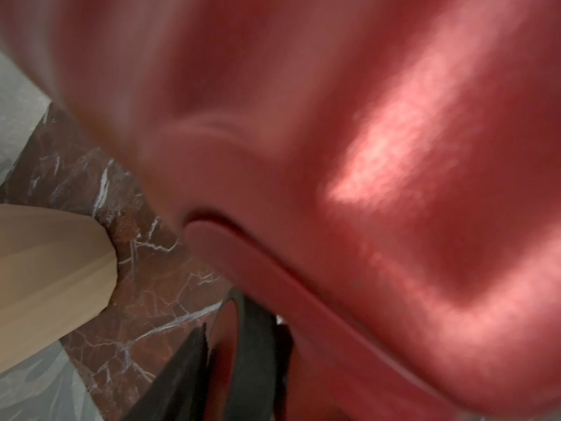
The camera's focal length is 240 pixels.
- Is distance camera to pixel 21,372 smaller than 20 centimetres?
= no
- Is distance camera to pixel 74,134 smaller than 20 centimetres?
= no
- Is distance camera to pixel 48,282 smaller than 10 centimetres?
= no
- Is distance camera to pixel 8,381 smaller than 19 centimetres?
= no
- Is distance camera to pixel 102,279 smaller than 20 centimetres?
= no
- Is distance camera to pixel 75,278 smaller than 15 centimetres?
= no
